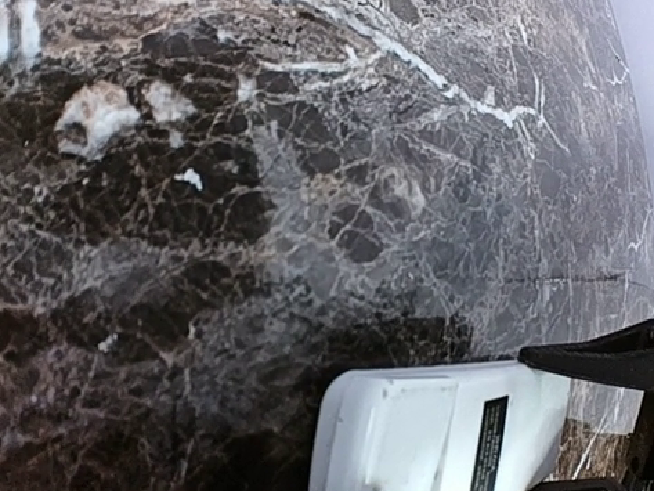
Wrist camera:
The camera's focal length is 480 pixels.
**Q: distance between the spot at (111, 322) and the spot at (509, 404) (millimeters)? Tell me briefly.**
119mm or so.

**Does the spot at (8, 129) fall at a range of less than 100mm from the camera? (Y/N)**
Y

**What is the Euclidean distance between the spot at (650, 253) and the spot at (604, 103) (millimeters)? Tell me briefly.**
roughly 216mm

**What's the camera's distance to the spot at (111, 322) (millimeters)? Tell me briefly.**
Roughly 78mm from the viewpoint.

